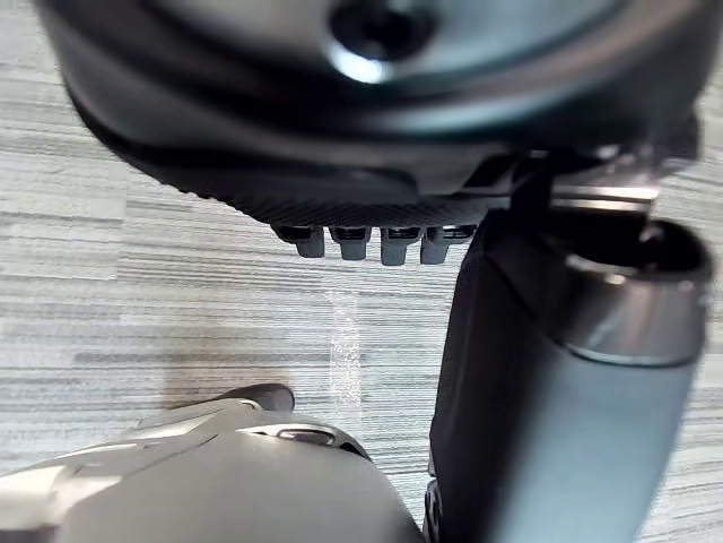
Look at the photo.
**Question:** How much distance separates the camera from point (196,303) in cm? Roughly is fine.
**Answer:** 50 cm

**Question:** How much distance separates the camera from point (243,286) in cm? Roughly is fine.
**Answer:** 52 cm

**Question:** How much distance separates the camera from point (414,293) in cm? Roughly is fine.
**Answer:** 58 cm

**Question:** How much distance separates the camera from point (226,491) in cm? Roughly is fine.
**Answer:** 8 cm

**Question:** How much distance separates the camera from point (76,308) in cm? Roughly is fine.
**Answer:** 46 cm

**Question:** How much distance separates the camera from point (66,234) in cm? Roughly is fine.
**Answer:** 47 cm

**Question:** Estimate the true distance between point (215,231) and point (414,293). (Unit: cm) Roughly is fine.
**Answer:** 34 cm

